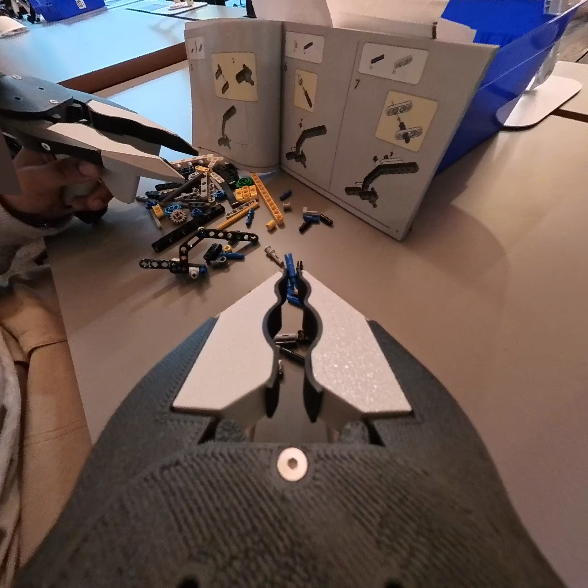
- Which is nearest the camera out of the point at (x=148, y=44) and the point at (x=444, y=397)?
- the point at (x=444, y=397)
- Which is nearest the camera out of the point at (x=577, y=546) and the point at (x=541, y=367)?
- the point at (x=577, y=546)
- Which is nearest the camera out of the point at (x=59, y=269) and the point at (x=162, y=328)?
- the point at (x=162, y=328)
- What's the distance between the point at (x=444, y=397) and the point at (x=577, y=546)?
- 13.4 centimetres
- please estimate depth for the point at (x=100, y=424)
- 16.9 centimetres
